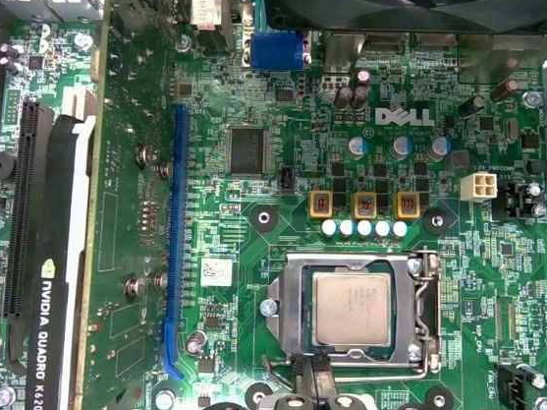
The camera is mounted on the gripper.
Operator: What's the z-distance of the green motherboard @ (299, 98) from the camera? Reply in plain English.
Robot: Looks like 17.4 cm.
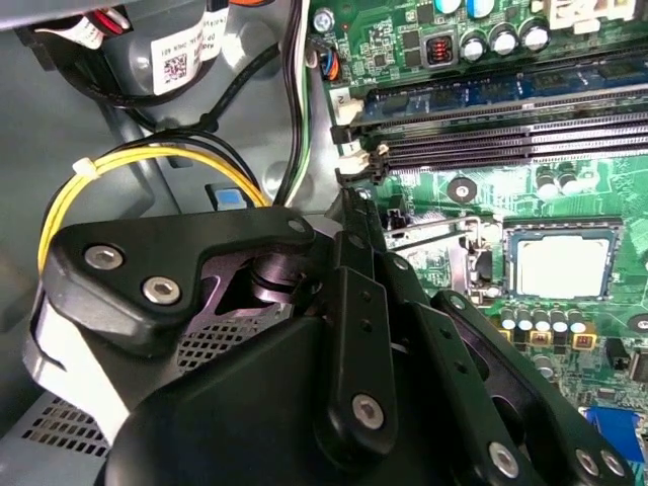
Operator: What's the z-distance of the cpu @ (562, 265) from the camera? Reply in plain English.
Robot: Looks like 16.6 cm.
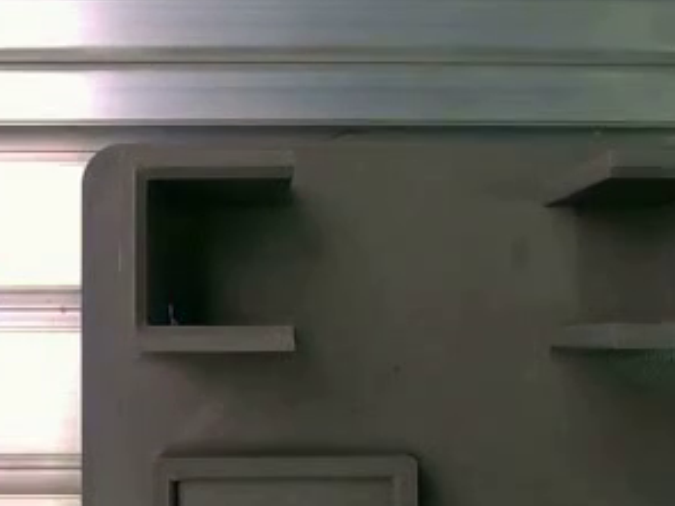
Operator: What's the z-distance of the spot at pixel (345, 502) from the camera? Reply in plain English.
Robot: Looks like 19.7 cm.
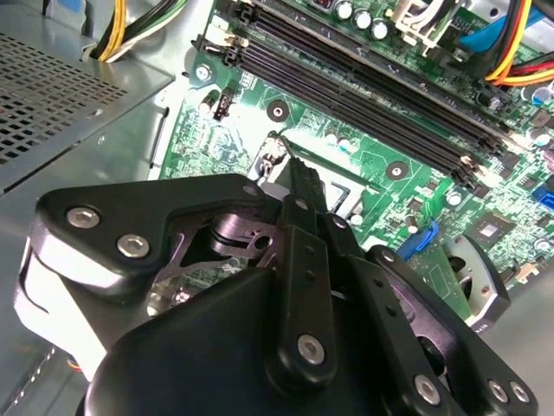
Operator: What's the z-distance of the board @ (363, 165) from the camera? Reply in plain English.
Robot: Looks like 19.6 cm.
